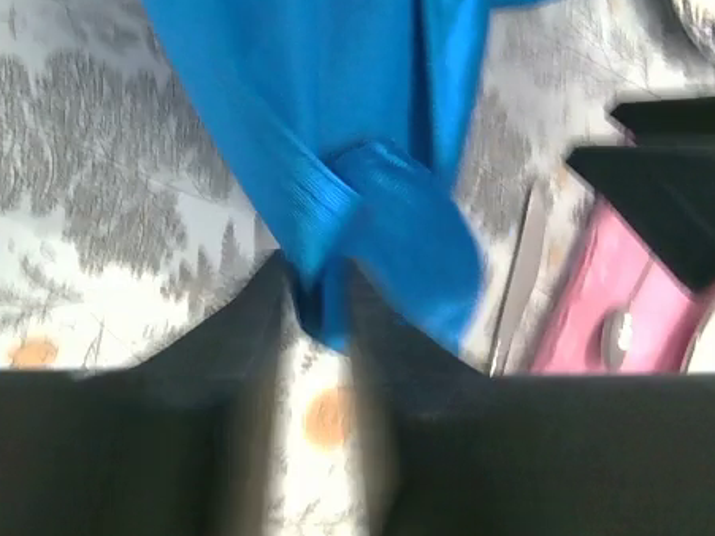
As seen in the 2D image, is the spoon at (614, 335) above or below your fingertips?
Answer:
Below
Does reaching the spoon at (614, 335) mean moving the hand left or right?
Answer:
right
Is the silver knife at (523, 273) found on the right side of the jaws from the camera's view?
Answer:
Yes
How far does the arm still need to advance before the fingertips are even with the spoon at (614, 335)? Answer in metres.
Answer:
0.128
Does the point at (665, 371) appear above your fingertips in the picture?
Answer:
No
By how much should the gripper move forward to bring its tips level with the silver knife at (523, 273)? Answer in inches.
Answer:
5.8
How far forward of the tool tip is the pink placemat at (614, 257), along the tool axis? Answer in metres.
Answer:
0.169
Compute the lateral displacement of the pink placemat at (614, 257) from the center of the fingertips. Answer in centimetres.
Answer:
21.4 right
